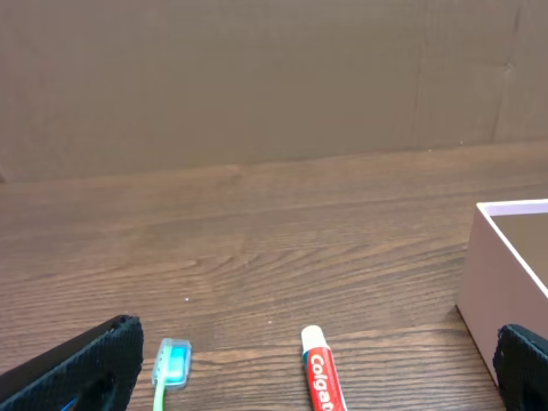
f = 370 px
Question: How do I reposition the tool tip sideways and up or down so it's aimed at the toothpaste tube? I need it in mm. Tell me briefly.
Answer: Move 5mm right and 138mm down.

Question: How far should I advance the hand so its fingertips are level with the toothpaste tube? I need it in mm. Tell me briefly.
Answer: Around 102mm forward.

